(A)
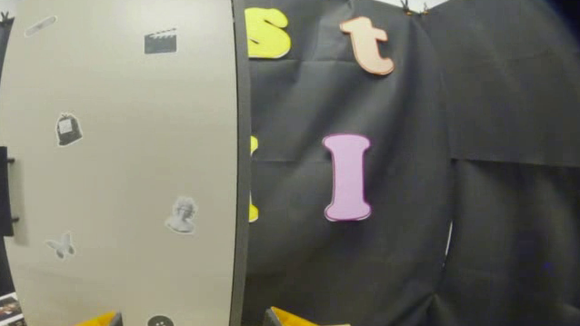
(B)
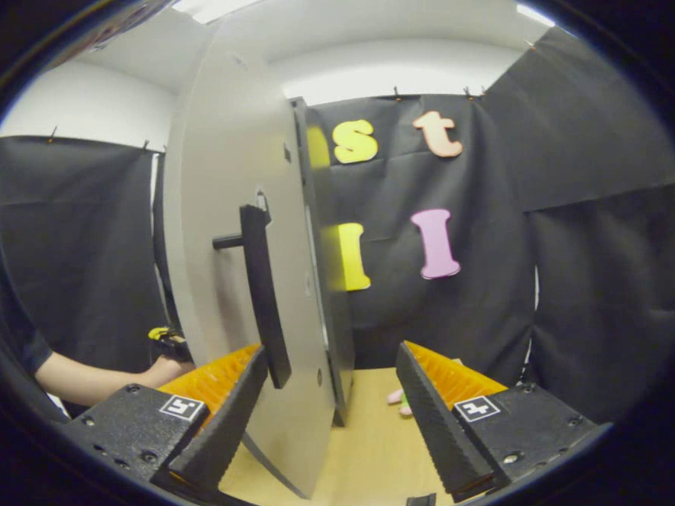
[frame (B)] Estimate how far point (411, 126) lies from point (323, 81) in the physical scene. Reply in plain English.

The distance of point (323, 81) from point (411, 126) is about 53.9 centimeters.

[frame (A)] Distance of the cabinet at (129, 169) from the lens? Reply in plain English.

The depth of the cabinet at (129, 169) is 23.8 centimeters.

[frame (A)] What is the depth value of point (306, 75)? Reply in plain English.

Seen from the camera, point (306, 75) lies at a depth of 83.0 centimeters.

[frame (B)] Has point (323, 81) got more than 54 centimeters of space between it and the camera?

Yep

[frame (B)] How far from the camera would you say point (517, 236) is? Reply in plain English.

Point (517, 236) appears at a camera distance of 70.8 centimeters.

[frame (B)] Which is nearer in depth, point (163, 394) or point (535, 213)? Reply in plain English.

Between point (163, 394) and point (535, 213), the lens is nearest to point (163, 394).

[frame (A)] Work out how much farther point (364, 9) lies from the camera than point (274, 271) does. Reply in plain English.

Depth-wise, point (364, 9) exceeds point (274, 271) by 16.7 centimeters.

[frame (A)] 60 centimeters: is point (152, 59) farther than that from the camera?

Nope

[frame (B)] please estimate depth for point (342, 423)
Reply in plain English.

The z-distance from the camera to point (342, 423) is 44.3 centimeters.

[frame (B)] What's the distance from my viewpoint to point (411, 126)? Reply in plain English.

Along the camera's viewing axis, point (411, 126) is 82.6 centimeters out.

